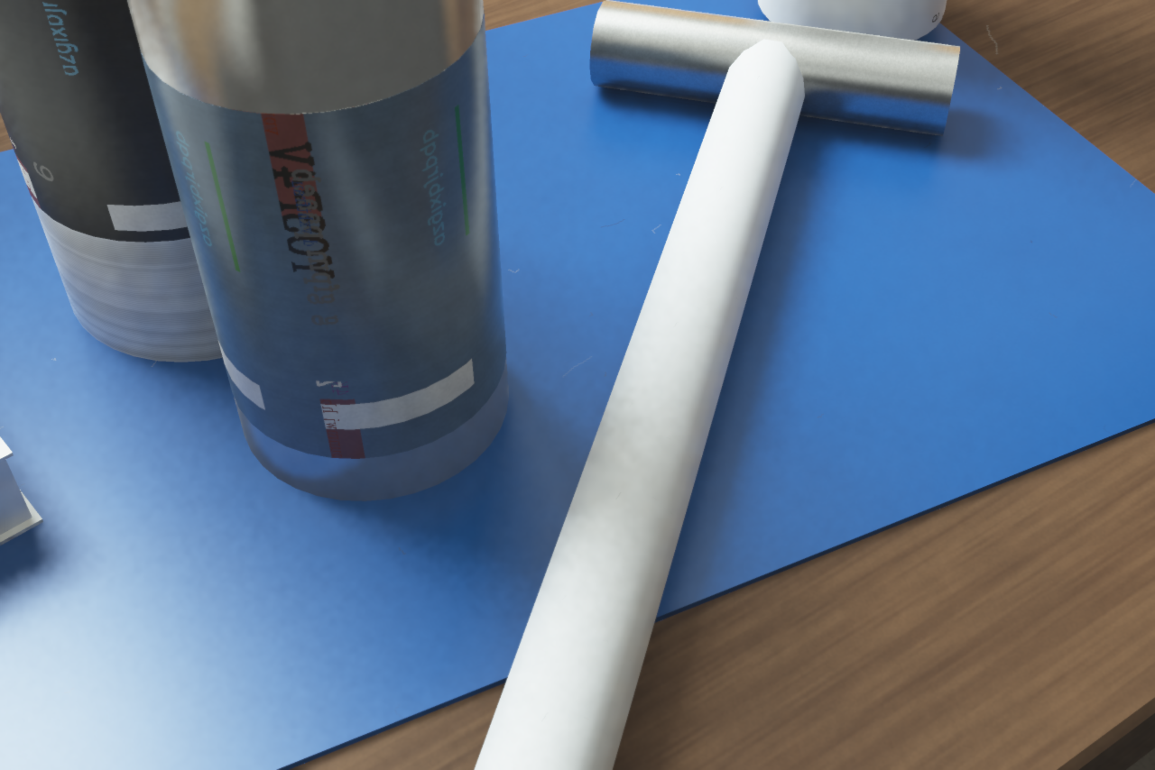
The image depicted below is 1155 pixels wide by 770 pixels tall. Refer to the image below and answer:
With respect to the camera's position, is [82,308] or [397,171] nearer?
[397,171]

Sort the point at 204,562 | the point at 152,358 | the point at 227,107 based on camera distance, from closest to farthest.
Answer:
the point at 227,107
the point at 204,562
the point at 152,358

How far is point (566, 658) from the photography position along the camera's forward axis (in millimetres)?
261

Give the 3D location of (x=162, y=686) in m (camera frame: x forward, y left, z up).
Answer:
(0.288, 0.087, -0.063)

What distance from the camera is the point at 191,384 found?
35.1 centimetres

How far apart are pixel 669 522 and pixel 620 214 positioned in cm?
13.2

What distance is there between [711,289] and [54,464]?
0.17 m

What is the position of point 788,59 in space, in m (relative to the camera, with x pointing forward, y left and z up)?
(0.411, -0.063, 0.098)

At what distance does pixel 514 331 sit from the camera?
363 millimetres

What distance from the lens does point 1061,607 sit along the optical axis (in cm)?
30.2

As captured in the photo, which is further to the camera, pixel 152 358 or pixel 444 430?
pixel 152 358

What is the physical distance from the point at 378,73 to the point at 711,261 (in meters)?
0.12

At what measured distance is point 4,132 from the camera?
433 millimetres

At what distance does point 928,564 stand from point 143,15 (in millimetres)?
200

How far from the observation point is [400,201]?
0.27 meters

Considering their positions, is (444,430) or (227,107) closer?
(227,107)

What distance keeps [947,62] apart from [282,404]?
0.738ft

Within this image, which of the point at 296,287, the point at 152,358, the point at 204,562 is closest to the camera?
the point at 296,287

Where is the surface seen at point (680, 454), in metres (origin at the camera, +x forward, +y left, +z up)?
(0.303, -0.023, -0.015)

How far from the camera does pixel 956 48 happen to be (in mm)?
410

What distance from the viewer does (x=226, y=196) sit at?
264 millimetres

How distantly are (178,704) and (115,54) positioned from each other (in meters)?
0.14

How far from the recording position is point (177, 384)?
0.35 metres
